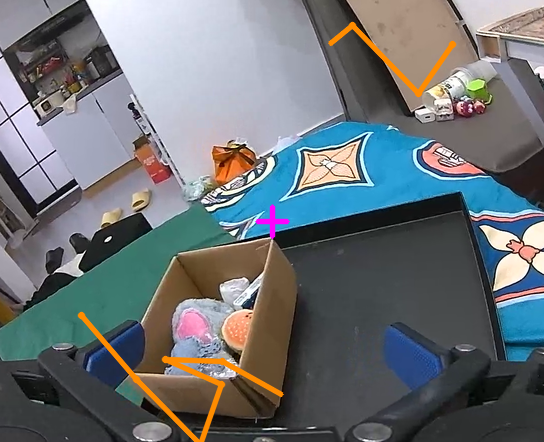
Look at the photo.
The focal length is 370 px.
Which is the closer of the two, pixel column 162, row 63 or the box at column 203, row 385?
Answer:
box at column 203, row 385
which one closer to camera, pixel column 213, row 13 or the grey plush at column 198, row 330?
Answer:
grey plush at column 198, row 330
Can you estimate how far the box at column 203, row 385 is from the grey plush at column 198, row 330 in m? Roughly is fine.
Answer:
0.1
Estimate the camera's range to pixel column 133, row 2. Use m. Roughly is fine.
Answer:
1.3
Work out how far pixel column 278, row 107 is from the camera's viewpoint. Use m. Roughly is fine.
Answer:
1.8
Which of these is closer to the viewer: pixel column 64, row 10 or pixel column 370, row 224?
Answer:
pixel column 370, row 224
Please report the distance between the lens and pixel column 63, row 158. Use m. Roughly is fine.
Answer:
2.5
